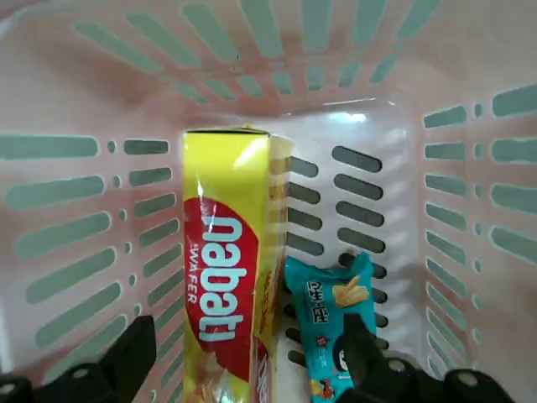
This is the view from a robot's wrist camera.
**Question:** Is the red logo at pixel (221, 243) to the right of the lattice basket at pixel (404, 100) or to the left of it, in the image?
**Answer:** Left.

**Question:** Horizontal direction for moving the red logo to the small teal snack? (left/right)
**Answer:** Right.

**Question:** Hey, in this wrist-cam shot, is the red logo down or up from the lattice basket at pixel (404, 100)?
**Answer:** Down.

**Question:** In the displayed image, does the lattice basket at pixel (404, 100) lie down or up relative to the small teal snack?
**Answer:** Up.

